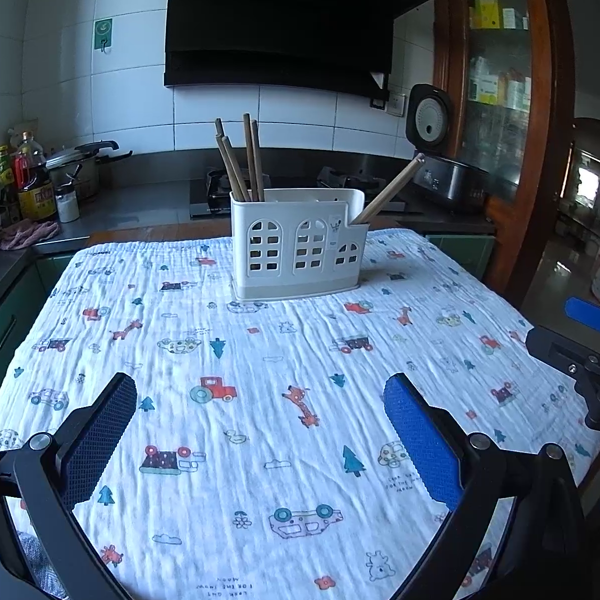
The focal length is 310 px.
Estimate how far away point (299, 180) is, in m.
1.162
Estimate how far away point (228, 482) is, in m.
0.214
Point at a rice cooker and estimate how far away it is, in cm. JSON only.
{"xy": [452, 183], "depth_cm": 92.9}
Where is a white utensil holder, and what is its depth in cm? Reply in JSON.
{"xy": [297, 242], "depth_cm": 39.9}
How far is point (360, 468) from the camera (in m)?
0.223
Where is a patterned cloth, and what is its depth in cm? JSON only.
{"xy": [261, 483], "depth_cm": 21.4}
